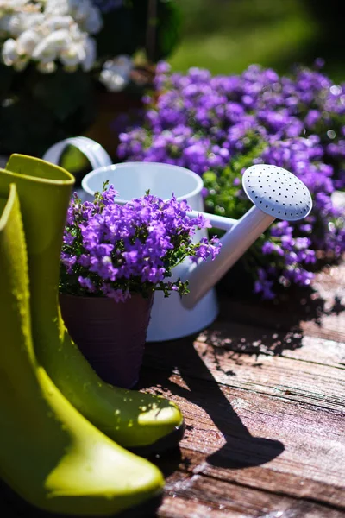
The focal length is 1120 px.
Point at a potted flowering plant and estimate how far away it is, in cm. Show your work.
Position in the image: (123, 274)
Edges: (92, 365), (149, 194)
Size in the image = √((149 − 92)² + (365 − 194)²) = 180 px
Actual size ≈ 19.4 cm
Depth = focal length × actual size ÷ size in the image = 1120 × 19.4 ÷ 180 = 120.7 cm
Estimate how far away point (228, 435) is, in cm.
119.4
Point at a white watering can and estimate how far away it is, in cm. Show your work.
Position in the image: (188, 186)
Edges: (46, 153), (245, 249)
Size in the image = √((245 − 46)² + (249 − 153)²) = 221 px
Actual size ≈ 26.8 cm
Depth = focal length × actual size ÷ size in the image = 1120 × 26.8 ÷ 221 = 135.8 cm
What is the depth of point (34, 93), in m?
1.744
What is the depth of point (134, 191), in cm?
144.6
